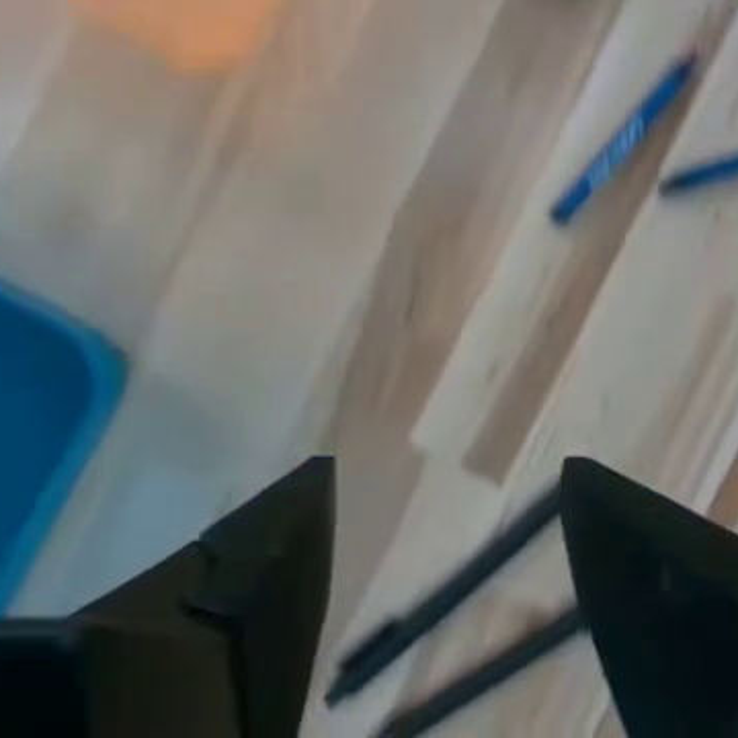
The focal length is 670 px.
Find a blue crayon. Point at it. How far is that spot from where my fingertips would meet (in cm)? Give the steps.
Where the fingertips would meet: at (461, 491), depth: about 11.0 cm
Blue crayon: at (630, 134), depth: about 26.4 cm
Ahead = object depth - fingertip depth = 26.4 - 11.0 = 15.4 cm
Right of the fingertips: about 8.2 cm
Down from the fingertips: about -11.5 cm
Distance = sqrt(ahead^2 + right^2 + down^2) = sqrt(15.4^2 + 8.2^2 + (-11.5)^2) = 20.9 cm
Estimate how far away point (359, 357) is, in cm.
26.2
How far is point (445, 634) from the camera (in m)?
0.276
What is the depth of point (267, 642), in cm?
6.6
